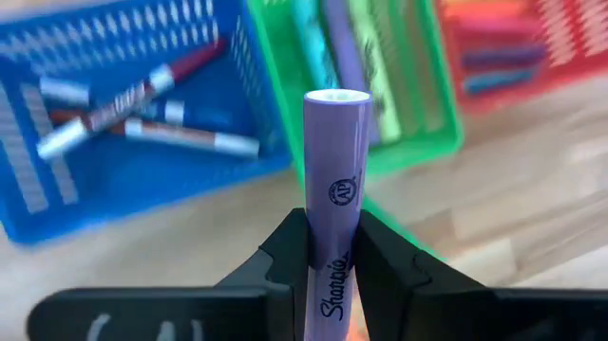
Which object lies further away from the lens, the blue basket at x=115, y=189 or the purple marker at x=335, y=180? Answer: blue basket
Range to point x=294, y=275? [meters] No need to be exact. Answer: 0.06
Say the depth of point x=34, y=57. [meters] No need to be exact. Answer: 0.18
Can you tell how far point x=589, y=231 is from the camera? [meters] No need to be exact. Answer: 0.29
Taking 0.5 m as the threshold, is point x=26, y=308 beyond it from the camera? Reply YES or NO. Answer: NO.
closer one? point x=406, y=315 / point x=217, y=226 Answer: point x=406, y=315
